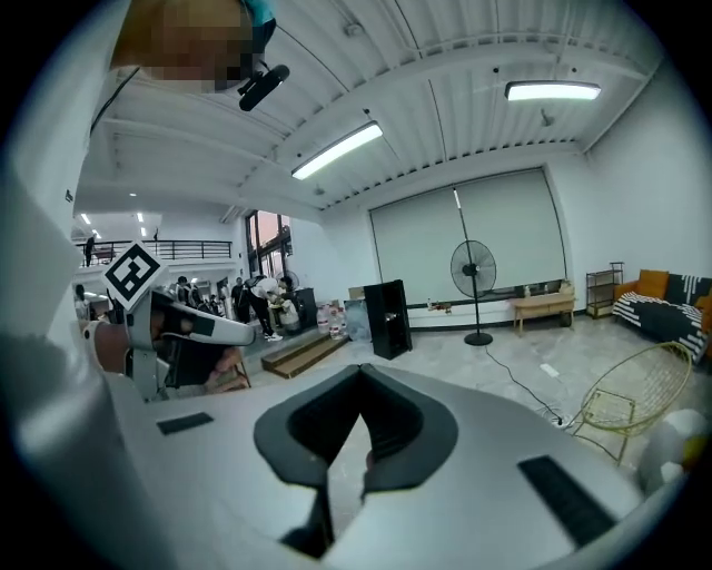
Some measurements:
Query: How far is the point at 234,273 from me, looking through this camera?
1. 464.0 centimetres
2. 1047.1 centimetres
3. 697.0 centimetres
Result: 3. 697.0 centimetres
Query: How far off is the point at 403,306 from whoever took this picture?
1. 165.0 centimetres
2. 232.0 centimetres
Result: 2. 232.0 centimetres
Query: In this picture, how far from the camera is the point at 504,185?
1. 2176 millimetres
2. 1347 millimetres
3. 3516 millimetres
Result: 1. 2176 millimetres
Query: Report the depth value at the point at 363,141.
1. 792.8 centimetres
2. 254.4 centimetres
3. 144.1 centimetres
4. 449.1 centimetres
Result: 3. 144.1 centimetres
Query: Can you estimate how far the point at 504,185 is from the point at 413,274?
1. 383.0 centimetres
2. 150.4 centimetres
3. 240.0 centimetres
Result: 3. 240.0 centimetres
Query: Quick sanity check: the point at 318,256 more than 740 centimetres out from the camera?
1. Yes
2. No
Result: 2. No
